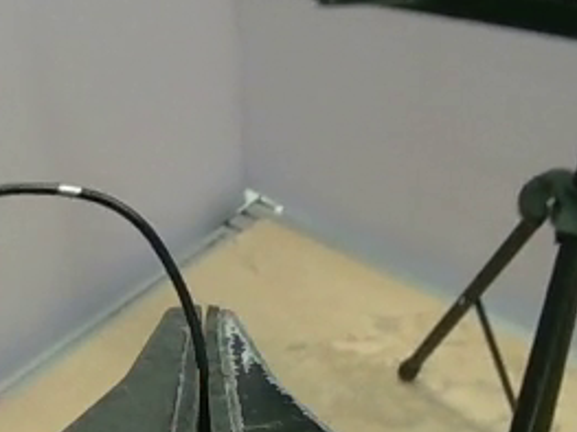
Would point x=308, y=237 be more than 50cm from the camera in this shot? yes
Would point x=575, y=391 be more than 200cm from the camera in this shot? no
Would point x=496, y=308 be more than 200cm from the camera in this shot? no
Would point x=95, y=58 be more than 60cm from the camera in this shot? yes
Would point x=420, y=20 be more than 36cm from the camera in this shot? yes
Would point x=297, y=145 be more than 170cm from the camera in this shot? no
